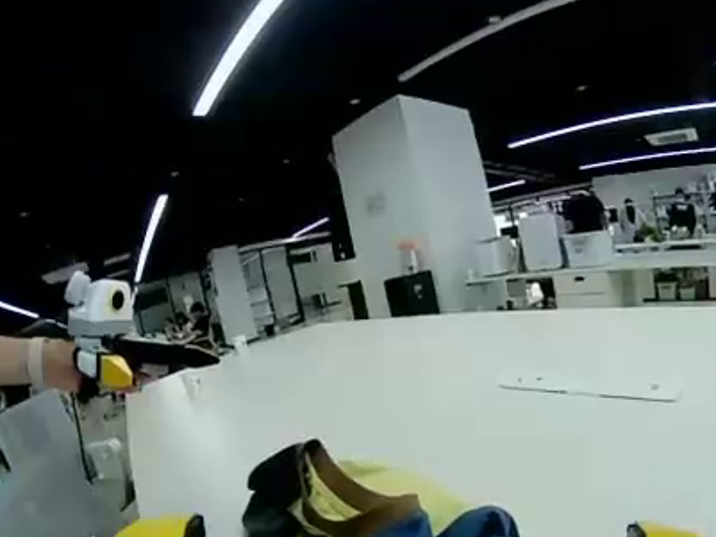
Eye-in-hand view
Q: Which is the closer of the two, the spot at (641,468) or the spot at (418,350)?
A: the spot at (418,350) B: the spot at (641,468)
A: B
Q: Which is the closer of the two, the spot at (268,273) or the spot at (556,477)?
A: the spot at (556,477) B: the spot at (268,273)
A: A
Q: Which is the closer of the two, the spot at (407,136) or the spot at (632,118)?
A: the spot at (407,136) B: the spot at (632,118)
A: A
Q: Find the distance between the spot at (611,295) and the camera.
A: 200 cm B: 415 cm C: 47 cm D: 97 cm
A: A
Q: How far from the spot at (418,350) is the spot at (611,295)?
A: 27 cm B: 96 cm C: 51 cm D: 180 cm
A: D
Q: From the spot at (407,136), how far is the spot at (556,477)?
A: 624 cm B: 314 cm
A: B
Q: How far are the spot at (632,118) and the spot at (641,468) from each other?
A: 548 cm B: 340 cm
A: A
